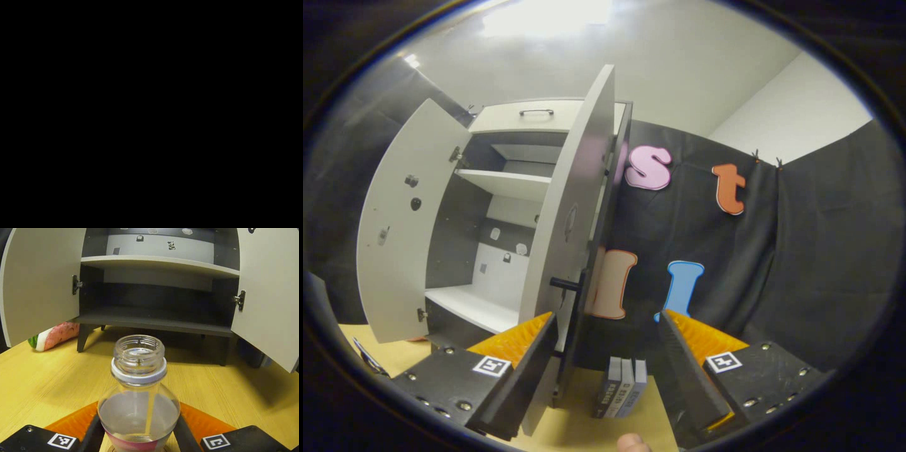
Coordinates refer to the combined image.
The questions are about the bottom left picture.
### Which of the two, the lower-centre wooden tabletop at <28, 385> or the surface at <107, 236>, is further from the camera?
the surface at <107, 236>

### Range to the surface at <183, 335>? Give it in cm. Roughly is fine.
about 63 cm

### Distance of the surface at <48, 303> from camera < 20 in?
yes

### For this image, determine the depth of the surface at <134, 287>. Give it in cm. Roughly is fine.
about 56 cm

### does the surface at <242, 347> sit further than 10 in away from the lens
yes

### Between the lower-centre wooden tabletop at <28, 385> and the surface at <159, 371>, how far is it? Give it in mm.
about 364 mm

